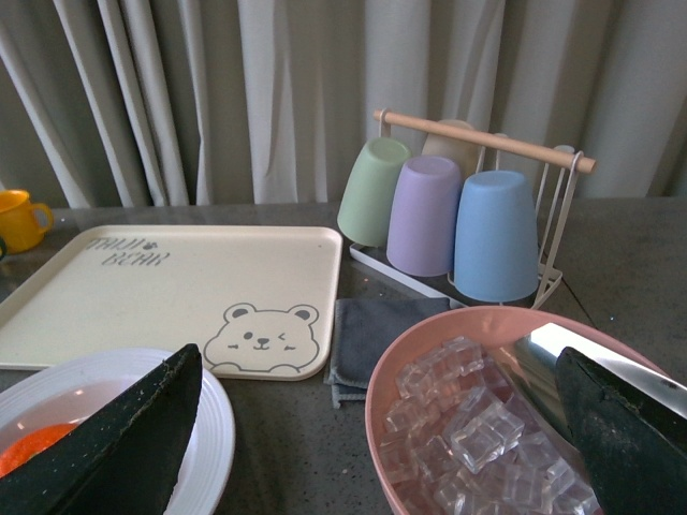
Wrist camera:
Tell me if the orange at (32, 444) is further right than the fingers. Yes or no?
No

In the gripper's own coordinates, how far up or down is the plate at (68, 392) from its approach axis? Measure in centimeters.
Down: 20.2cm

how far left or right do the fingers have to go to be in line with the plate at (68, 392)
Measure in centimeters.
Left: 23.9cm

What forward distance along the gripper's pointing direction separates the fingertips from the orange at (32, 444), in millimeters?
About 122mm

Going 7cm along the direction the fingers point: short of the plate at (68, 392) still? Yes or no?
Yes

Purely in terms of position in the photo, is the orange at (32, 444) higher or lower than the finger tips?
Lower

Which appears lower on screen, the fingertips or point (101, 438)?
Point (101, 438)

